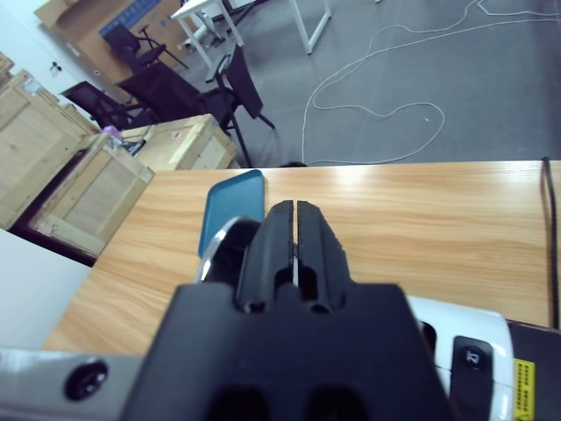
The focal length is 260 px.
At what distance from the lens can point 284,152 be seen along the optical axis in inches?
76.17

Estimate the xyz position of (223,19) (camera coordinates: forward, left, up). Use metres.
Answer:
(4.122, 1.035, 3.242)

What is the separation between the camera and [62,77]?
2911mm

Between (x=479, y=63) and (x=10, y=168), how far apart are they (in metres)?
2.380

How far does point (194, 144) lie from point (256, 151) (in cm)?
82.7

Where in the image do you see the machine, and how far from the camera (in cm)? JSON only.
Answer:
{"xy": [456, 337], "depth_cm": 15.7}

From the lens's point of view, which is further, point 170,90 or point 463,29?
point 463,29

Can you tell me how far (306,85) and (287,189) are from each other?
206.9cm

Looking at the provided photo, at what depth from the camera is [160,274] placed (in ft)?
2.064

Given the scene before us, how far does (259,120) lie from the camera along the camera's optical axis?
2312mm

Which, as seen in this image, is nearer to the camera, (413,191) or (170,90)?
(413,191)

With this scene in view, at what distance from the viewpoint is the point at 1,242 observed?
2.276 ft

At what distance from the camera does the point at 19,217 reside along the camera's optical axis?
805 mm

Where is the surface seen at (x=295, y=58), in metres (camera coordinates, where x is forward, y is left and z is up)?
(2.700, -0.082, 1.708)

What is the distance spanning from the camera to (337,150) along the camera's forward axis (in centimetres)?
171.4

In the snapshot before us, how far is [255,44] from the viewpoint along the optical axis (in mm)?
3366

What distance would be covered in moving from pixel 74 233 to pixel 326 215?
36.25 inches

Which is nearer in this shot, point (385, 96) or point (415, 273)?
point (415, 273)
